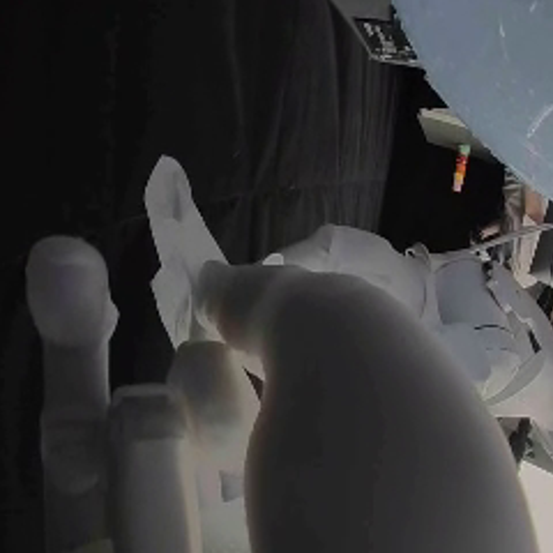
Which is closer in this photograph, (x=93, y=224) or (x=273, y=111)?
(x=93, y=224)

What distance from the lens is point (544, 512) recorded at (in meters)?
1.60

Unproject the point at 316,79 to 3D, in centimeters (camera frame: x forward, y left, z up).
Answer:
(108.1, -14.5, 58.8)

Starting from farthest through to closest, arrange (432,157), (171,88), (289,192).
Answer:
(432,157) > (289,192) > (171,88)

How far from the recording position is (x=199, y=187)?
706 millimetres

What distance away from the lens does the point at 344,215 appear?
5.620 ft

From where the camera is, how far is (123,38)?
451mm

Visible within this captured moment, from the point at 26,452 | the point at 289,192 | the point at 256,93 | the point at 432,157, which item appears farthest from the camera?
the point at 432,157

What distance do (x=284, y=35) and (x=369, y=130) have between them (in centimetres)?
110.9

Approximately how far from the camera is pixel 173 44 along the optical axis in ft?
1.79

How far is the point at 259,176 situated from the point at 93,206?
517mm

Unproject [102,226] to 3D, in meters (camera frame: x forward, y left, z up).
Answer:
(0.510, 0.310, 0.083)

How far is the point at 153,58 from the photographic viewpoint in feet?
1.69

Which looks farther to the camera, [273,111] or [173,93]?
[273,111]

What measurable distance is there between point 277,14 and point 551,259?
126.3 cm

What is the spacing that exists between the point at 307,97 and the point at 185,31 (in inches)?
22.91

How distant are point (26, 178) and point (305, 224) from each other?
1.03 m

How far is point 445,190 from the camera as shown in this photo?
2.28 metres

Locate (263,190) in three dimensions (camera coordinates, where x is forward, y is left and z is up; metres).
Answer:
(0.951, 0.038, 0.214)

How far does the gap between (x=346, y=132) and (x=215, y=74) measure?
95.1cm

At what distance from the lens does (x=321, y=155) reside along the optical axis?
4.137 ft

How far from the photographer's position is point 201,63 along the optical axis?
61.8cm

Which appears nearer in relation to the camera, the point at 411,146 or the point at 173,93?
the point at 173,93
